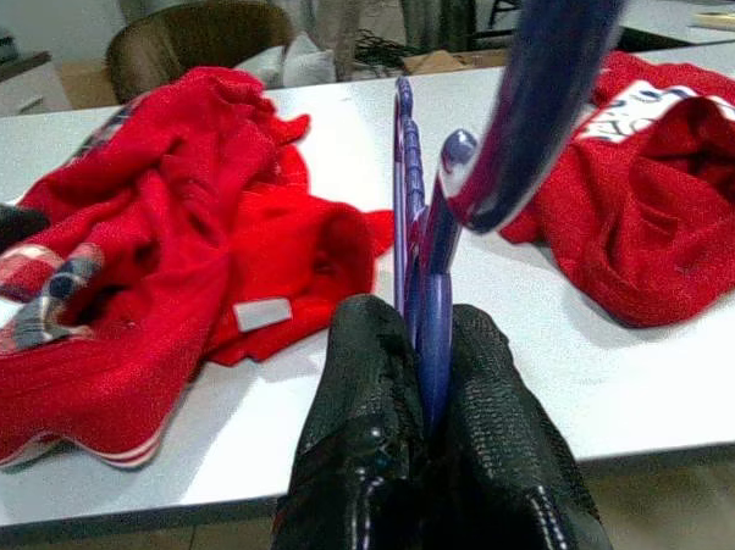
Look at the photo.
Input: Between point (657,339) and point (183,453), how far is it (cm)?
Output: 24.1 cm
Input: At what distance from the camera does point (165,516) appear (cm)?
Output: 20.2 cm
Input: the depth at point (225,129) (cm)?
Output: 38.9 cm
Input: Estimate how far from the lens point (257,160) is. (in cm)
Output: 37.1 cm
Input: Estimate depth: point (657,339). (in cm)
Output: 25.5 cm
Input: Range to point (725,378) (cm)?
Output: 23.2 cm
